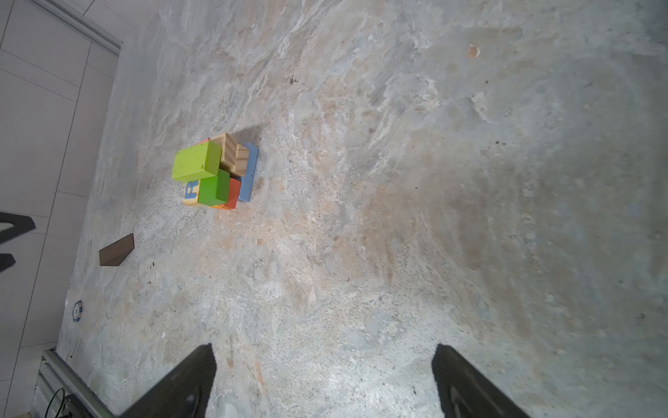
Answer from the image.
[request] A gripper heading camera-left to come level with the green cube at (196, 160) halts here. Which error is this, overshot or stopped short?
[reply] stopped short
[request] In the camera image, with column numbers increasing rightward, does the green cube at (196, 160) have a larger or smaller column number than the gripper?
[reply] smaller
